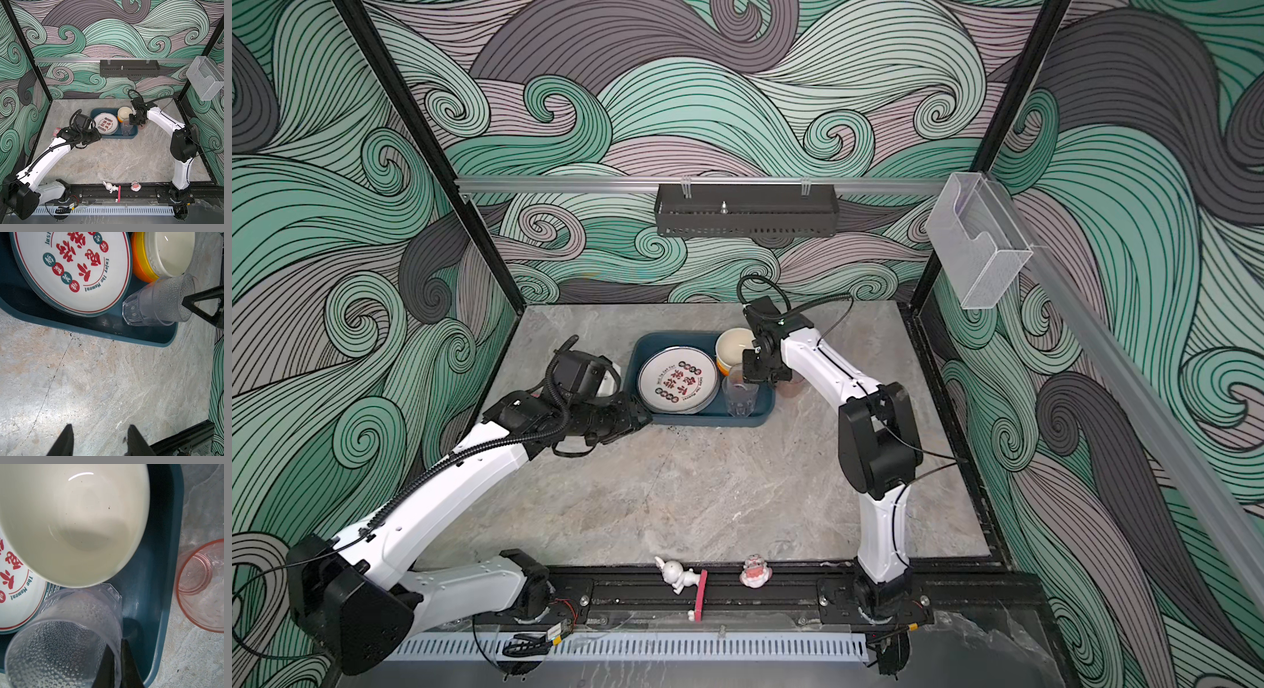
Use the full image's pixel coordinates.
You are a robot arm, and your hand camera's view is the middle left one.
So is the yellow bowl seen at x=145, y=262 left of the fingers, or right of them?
Right
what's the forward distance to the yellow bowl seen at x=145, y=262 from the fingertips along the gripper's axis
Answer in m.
0.238 m
